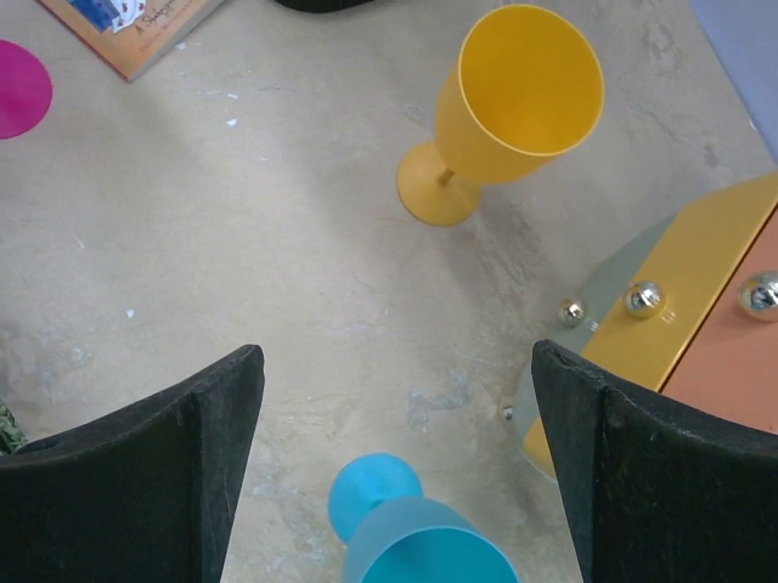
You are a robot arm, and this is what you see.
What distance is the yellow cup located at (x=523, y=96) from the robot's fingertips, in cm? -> 22.2 cm
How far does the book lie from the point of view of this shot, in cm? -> 35.8 cm
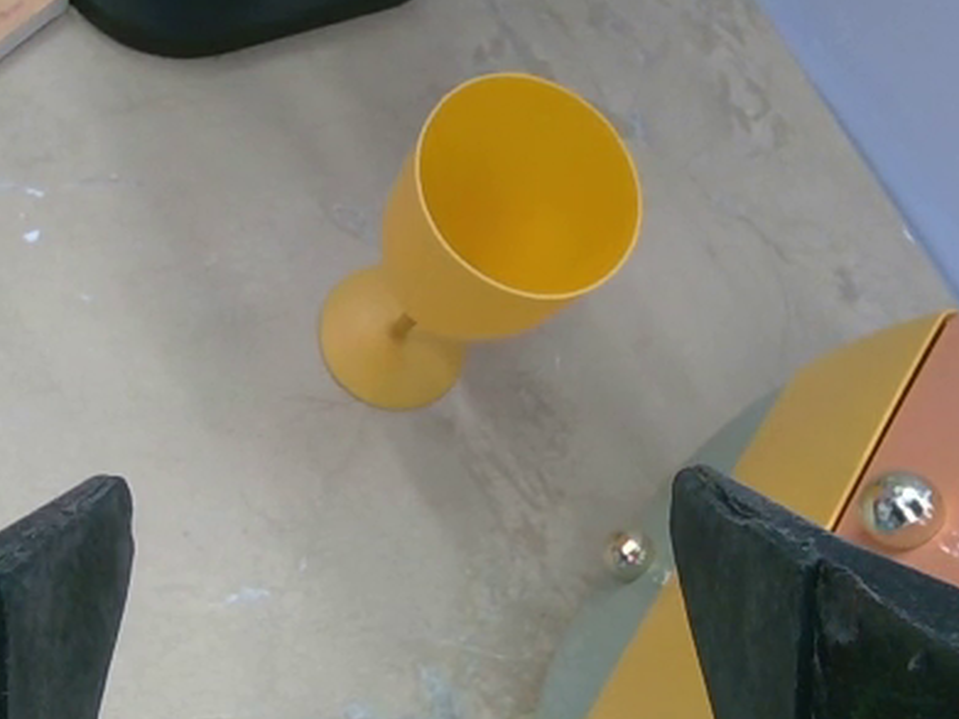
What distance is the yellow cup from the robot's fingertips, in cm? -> 25.1 cm
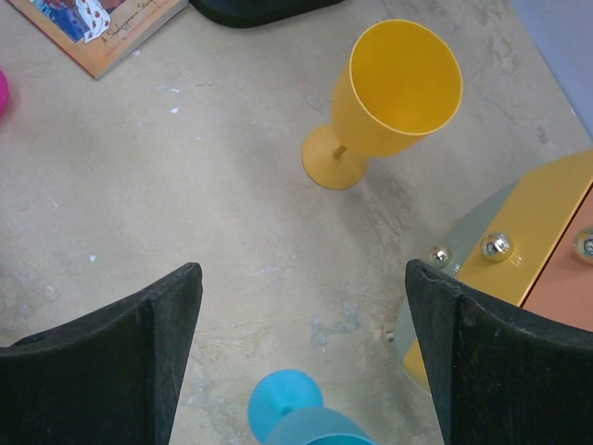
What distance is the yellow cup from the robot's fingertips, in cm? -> 21.0 cm
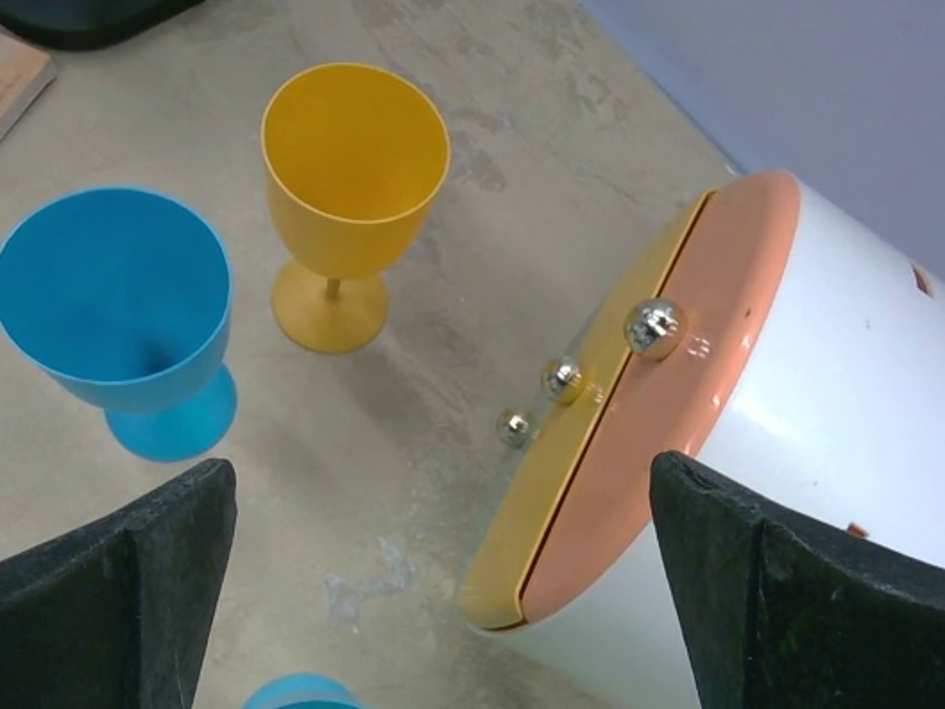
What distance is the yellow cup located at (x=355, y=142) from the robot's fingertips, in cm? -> 25.1 cm
